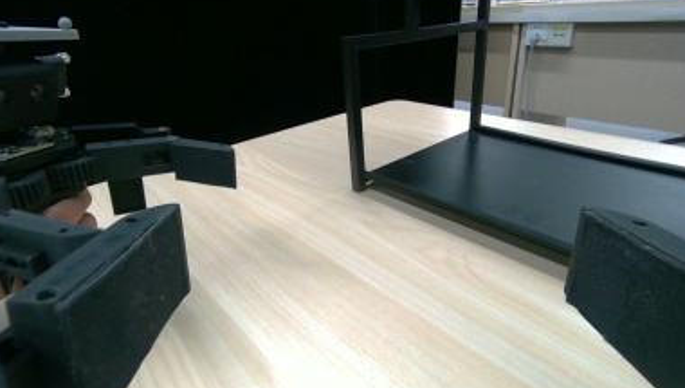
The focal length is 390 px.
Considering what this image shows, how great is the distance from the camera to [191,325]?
219mm

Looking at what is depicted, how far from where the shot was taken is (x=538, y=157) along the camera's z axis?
388 millimetres

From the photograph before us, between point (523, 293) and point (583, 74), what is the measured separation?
1175 mm

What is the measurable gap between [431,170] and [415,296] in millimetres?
167

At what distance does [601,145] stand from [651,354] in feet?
1.44

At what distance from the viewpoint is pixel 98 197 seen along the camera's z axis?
401 mm

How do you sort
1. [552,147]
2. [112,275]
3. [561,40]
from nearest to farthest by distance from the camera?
[112,275], [552,147], [561,40]

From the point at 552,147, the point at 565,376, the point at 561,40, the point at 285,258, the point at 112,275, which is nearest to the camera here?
the point at 112,275

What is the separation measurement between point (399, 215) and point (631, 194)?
0.19 meters

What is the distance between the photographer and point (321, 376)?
18.4 centimetres

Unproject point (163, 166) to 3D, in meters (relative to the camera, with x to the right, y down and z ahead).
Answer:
(-0.101, -0.015, 0.219)

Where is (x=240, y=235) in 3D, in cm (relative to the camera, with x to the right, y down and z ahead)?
(-7.9, 3.2, 30.5)

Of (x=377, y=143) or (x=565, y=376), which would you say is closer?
(x=565, y=376)

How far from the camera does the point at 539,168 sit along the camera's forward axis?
36.3 centimetres

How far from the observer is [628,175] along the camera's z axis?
344mm

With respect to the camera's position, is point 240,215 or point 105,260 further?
point 240,215

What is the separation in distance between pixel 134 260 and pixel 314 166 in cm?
35.8

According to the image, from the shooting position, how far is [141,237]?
76mm

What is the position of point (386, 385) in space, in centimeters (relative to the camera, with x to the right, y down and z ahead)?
(2.0, 8.6, 17.8)

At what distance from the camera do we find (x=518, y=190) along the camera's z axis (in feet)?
1.06

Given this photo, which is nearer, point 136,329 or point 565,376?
point 136,329

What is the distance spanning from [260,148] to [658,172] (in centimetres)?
41.3

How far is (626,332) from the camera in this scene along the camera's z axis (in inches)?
3.13
